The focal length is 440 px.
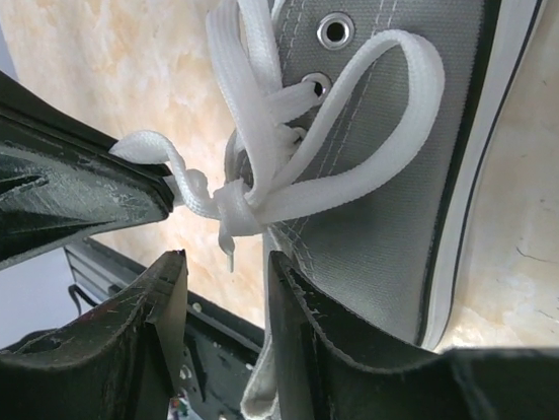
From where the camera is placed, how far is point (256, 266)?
0.28 m

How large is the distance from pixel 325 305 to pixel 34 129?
9.2cm

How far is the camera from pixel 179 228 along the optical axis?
0.34 metres

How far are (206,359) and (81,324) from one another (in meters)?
0.32

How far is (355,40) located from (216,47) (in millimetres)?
38

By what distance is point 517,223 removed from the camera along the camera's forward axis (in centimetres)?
14.9

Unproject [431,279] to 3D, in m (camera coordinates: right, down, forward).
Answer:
(0.051, 0.023, 0.153)

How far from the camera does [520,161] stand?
0.466 ft

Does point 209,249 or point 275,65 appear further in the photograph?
point 209,249

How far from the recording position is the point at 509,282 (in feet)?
0.52

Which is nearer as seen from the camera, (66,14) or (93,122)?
(66,14)

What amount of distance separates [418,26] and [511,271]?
0.09 m

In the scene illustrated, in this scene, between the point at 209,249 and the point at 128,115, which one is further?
the point at 128,115

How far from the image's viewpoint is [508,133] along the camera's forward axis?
141 millimetres

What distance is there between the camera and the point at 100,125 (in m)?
0.39

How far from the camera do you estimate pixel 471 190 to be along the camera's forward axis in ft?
0.47

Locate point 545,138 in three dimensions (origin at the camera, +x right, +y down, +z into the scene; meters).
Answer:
(0.077, -0.021, 0.135)

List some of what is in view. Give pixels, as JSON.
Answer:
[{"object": "long white laces", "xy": [244, 198]}]
